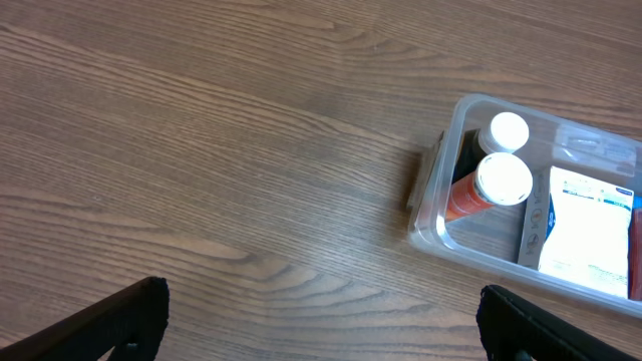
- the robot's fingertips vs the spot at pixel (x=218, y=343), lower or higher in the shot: Higher
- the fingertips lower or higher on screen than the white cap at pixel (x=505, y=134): Lower
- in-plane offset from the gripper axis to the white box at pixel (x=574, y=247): 0.232 meters to the right and 0.112 meters down
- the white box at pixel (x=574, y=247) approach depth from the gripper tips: 0.170 meters
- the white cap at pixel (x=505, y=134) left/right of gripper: Right
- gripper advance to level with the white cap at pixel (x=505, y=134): 0.159 meters
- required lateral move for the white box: Right
